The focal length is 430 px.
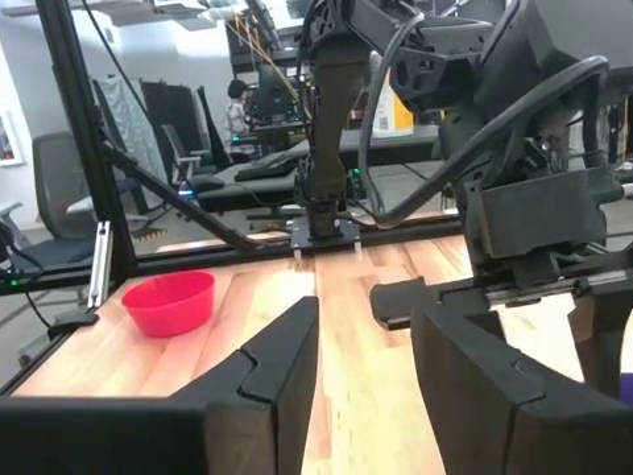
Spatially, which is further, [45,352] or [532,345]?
[45,352]

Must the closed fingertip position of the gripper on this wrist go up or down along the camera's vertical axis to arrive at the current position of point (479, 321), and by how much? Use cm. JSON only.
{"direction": "down", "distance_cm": 2.6}

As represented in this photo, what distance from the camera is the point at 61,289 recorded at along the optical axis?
766 mm

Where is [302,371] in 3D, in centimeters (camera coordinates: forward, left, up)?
(7.8, 0.2, -2.4)

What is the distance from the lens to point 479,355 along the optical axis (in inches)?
2.84

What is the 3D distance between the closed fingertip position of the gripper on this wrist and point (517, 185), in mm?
122

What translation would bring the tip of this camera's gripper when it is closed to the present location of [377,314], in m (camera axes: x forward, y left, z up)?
(0.132, -0.020, -0.024)

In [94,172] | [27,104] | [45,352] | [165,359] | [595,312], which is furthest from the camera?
[27,104]

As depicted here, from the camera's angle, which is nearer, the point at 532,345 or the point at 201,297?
the point at 532,345

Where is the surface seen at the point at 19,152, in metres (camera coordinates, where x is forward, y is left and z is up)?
(3.800, 2.584, 0.740)

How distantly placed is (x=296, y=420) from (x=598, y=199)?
6.94 inches

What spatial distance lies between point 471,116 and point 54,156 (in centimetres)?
257.5

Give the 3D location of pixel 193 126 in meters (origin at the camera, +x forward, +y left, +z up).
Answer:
(4.250, 1.205, 1.094)

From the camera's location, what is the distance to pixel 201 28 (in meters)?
4.05

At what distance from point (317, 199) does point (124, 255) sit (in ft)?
1.15

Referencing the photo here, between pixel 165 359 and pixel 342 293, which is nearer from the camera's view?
pixel 165 359

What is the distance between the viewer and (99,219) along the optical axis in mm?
729

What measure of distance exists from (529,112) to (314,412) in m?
0.29

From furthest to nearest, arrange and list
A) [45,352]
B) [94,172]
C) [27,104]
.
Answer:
[27,104], [94,172], [45,352]

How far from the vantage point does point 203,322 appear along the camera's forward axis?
1.826ft

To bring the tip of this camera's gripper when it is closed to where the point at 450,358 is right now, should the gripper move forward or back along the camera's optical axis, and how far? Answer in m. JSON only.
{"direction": "back", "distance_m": 0.029}

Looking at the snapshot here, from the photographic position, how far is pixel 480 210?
0.21 meters

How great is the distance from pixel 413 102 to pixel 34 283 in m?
0.76

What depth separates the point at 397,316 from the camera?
0.24 meters

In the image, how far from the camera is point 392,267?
65.6cm

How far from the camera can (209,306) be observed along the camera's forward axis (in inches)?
22.27

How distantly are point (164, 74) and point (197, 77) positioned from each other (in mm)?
313
